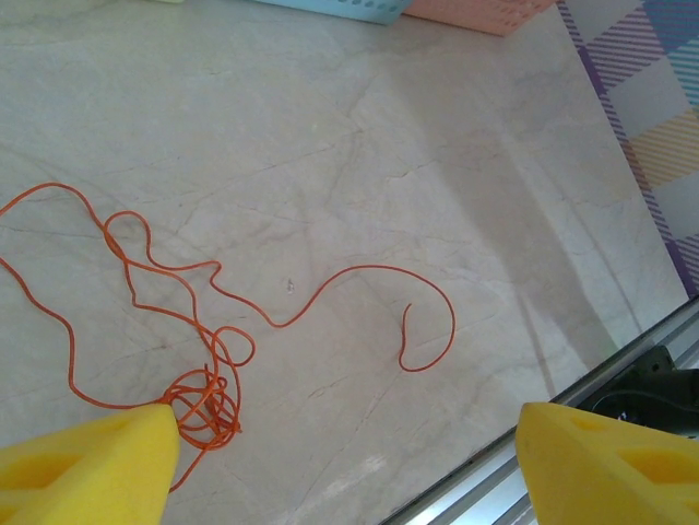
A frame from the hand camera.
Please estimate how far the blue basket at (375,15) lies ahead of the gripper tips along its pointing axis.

40.0 cm

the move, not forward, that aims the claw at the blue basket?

3.1 cm to the right, 10.7 cm up

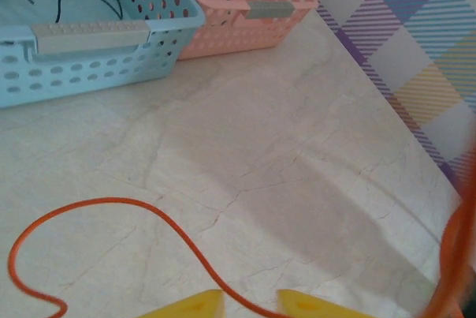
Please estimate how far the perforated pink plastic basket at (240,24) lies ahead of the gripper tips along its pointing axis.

32.1 cm

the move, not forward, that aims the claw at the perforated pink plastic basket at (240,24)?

0.8 cm to the left, 8.7 cm up

